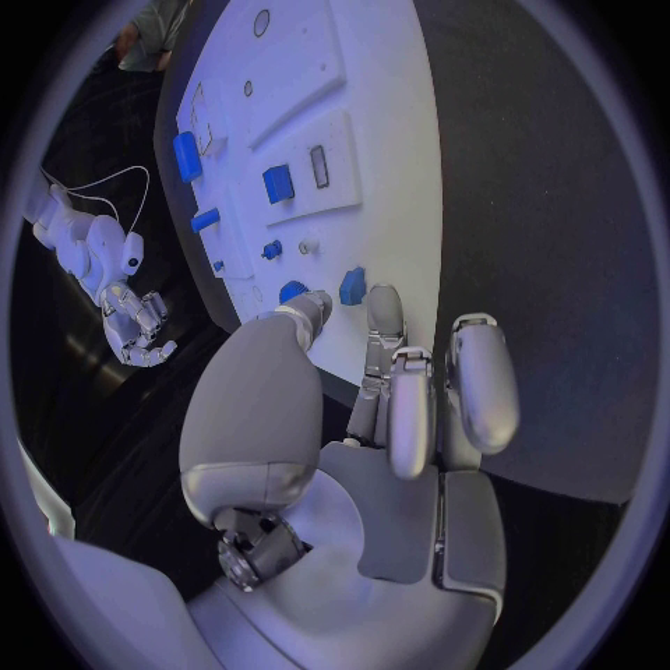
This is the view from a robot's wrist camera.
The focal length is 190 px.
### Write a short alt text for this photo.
A grey robot hand reaches toward blue pieces on a white board, with a second robot hand off to the left.

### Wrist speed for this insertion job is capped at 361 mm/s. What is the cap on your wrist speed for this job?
361 mm/s

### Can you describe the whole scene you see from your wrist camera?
Your grey jointed hand extends over a white surface holding raised white panels, dark-edged openings and several blue pieces. Another robot hand is at the left against a dark background, with a thin white cable looping near it. Part of a person shows at the top left, and the round rim of the lens frames the view.

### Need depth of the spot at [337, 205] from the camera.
12.2 cm or so.

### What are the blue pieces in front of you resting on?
The blue pieces are resting on a white surface with raised white panels.

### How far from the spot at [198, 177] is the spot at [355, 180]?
27.9 cm

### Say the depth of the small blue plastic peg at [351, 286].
Estimated at 13.4 cm.

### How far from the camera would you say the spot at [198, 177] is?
Around 21.1 cm.

